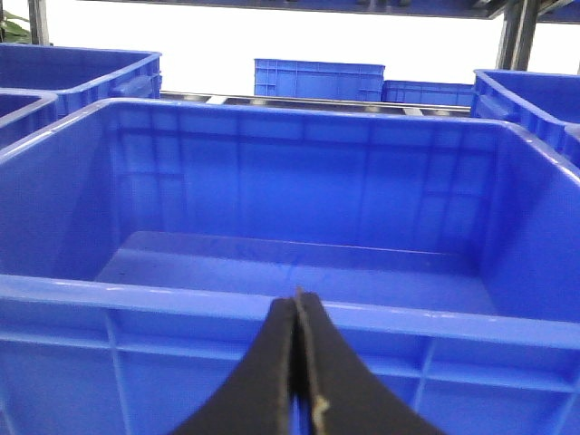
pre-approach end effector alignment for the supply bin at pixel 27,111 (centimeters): 25 left, 1 up
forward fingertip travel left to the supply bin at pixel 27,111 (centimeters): 33
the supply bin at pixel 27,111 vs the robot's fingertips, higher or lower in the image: higher
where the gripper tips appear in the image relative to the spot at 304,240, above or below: below
